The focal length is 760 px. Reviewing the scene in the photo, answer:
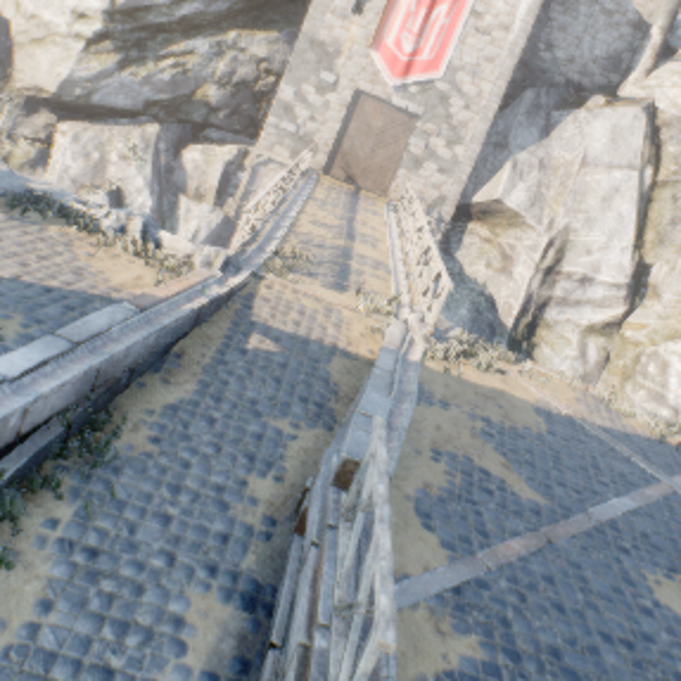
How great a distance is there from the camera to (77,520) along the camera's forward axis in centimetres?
935

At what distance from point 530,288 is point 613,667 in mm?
24714

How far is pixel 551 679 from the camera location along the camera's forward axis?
750 centimetres

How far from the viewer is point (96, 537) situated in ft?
30.3

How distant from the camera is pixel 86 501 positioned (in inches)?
369

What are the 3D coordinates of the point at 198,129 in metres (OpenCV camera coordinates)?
(-6.27, -9.69, 34.30)

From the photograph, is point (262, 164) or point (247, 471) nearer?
point (247, 471)

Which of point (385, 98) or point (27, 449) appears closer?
point (27, 449)

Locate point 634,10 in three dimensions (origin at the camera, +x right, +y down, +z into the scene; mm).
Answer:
(13954, -15624, 32408)

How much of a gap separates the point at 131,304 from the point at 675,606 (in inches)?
327

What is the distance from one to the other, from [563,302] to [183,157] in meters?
17.5

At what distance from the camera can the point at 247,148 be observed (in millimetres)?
32347

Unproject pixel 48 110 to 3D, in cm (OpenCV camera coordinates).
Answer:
(-1203, -988, 3268)

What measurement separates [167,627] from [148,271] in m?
6.65

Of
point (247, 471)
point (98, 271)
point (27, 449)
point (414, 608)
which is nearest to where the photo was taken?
point (414, 608)

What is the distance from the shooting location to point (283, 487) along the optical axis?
35.6 feet

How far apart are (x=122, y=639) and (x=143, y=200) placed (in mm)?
25381

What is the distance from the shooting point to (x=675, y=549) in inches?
434

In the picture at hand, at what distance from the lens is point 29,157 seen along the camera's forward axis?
1258 inches

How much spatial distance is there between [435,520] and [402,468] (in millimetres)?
1092

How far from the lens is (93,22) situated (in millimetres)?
30250

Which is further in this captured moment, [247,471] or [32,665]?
[247,471]

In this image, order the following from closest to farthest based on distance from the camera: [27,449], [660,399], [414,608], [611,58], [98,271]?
[414,608]
[27,449]
[98,271]
[660,399]
[611,58]
